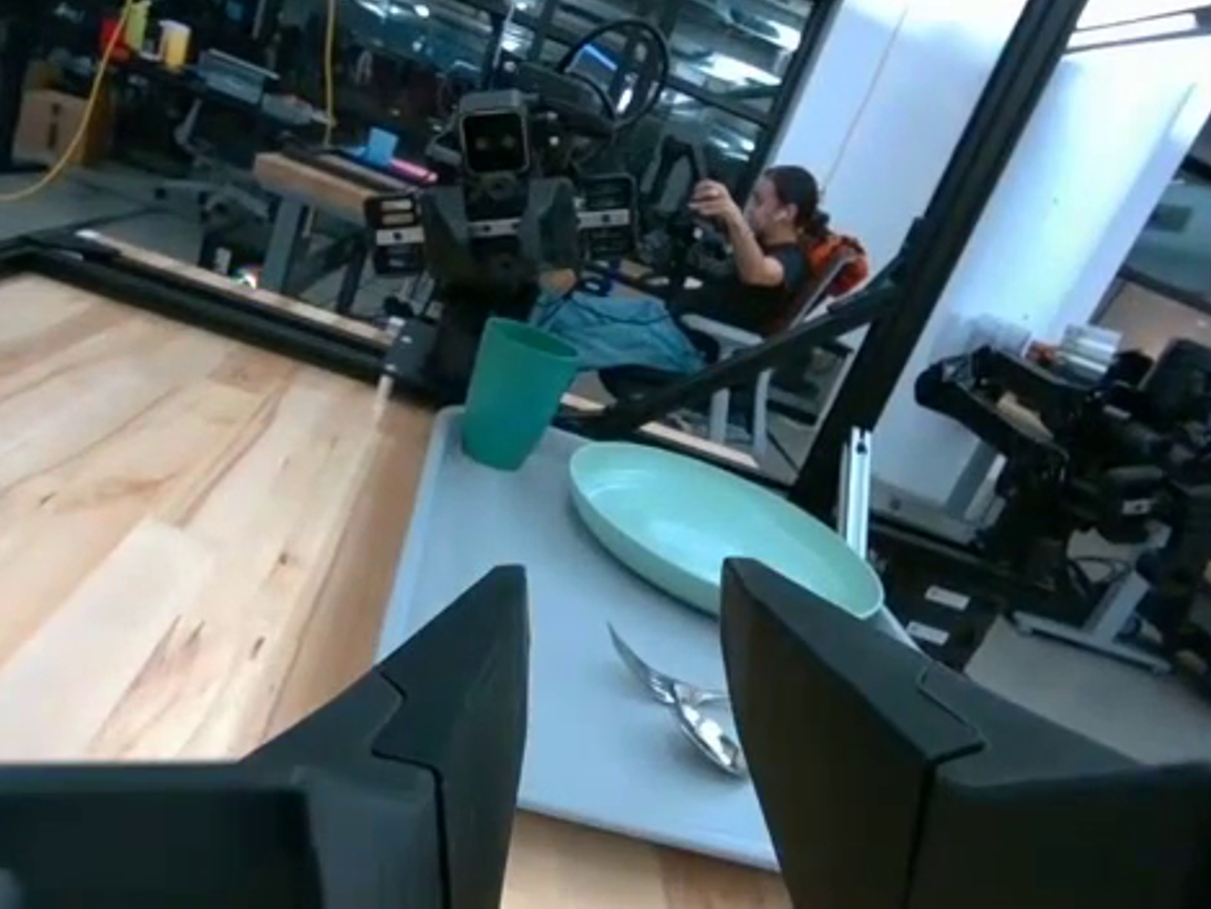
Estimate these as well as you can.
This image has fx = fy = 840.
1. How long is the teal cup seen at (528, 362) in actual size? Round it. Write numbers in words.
twelve centimetres
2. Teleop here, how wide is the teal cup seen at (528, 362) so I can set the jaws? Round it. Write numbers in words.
seven centimetres
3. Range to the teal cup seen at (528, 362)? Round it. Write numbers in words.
sixty-two centimetres
